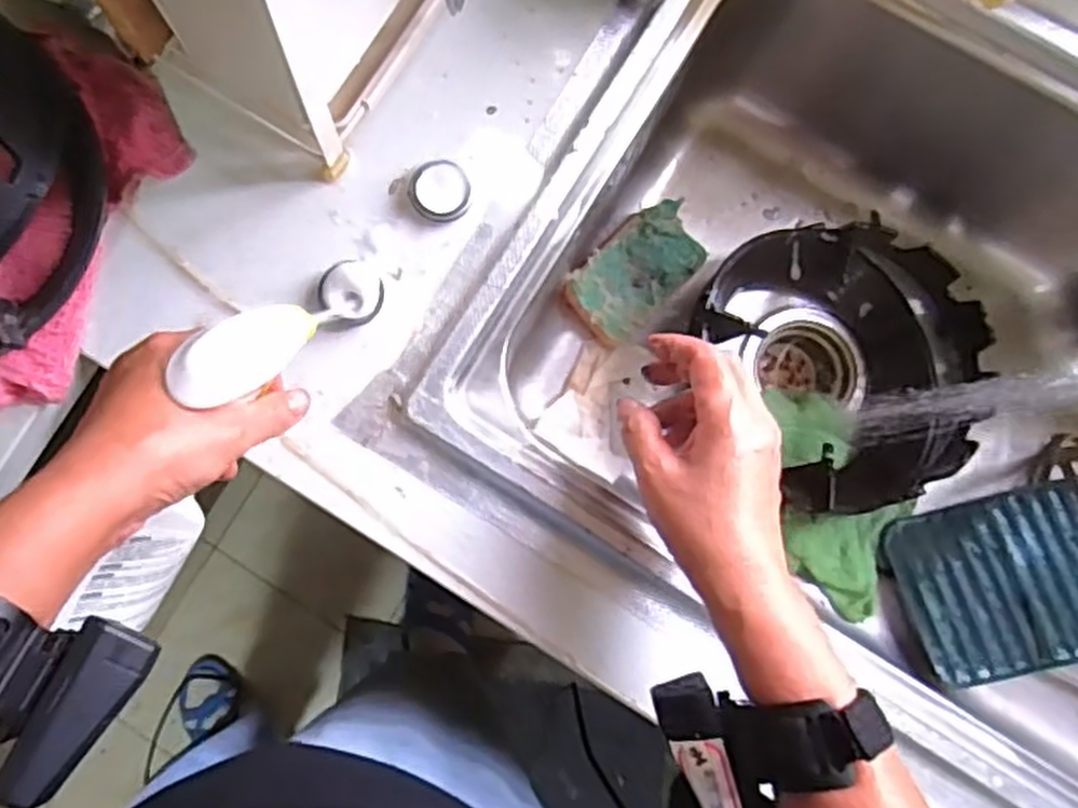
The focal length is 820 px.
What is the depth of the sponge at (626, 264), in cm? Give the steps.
Edges: (569, 307), (680, 200)
Actual size ≈ 13.0 cm
Size in the image = √((680 − 569)² + (307 − 200)²) = 154 px
Depth = focal length × actual size / size in the image = 820 × 13.0 / 154 = 69.2 cm
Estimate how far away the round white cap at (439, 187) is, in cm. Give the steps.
Edges: (406, 191), (471, 191)
Actual size ≈ 4.2 cm
Size in the image = 471 − 406 = 65 px
Depth = focal length × actual size / size in the image = 820 × 4.2 / 65 = 53.0 cm
